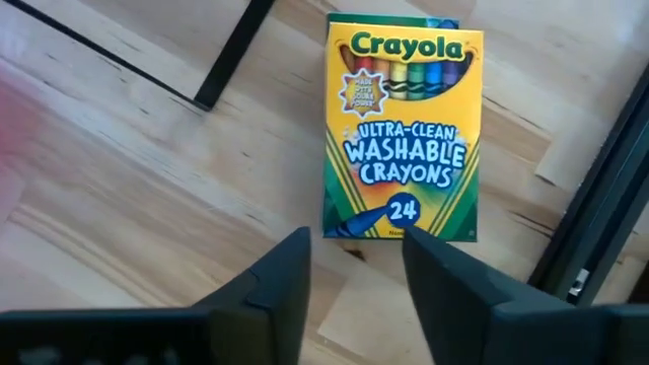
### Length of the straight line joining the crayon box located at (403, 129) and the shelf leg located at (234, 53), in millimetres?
100

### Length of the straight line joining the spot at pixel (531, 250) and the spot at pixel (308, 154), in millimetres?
137

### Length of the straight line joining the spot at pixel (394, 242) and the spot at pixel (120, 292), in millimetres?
150

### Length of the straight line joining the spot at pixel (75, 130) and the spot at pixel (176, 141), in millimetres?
54

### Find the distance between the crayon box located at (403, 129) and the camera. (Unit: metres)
0.151

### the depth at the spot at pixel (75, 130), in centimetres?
17.4

